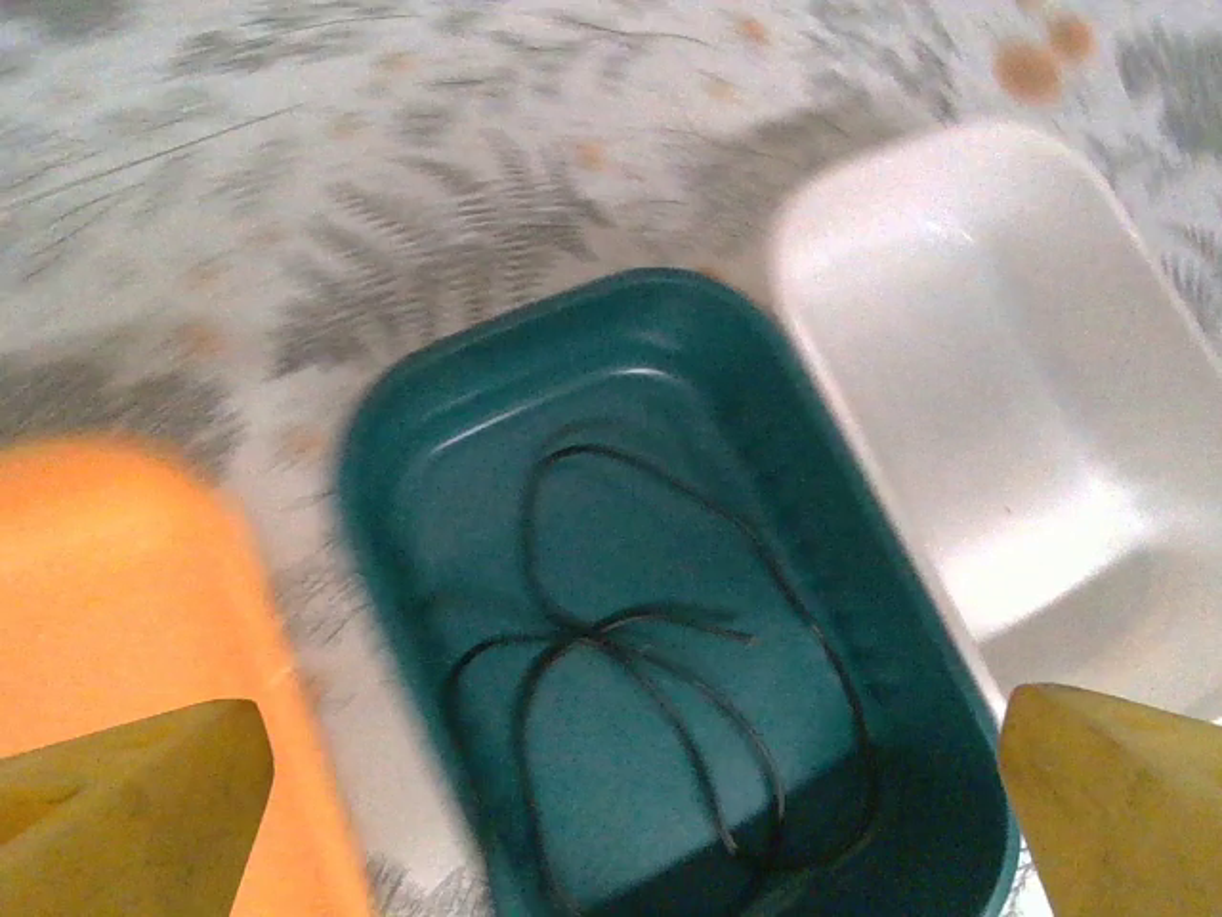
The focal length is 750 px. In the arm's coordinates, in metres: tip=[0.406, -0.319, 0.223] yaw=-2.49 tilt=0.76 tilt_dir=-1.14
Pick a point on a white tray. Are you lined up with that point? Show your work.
White tray: pixel (993, 383)
Going straight down, the gripper lands at: (524, 696)
Offset right in the image ≈ 0.215 m
Offset up in the image ≈ 0.135 m
Image right, in the arm's axes = (cos(yaw), sin(yaw)) = (cos(-2.49), sin(-2.49)) = (-0.795, -0.606)
Image up, in the arm's axes = (-sin(yaw), cos(yaw)) = (0.606, -0.795)
Move = offset right × image right + offset up × image up = 0.215 × (-0.795, -0.606) + 0.135 × (0.606, -0.795) = (-0.089, -0.238) m
New position = tip + move = (0.406, -0.319) + (-0.089, -0.238) = (0.317, -0.557) m
Distance to move = √((-0.089)² + (-0.238)²) = 0.254 m
Lined up (within 0.02 m)? 0.254 ≥ 0.02, so no
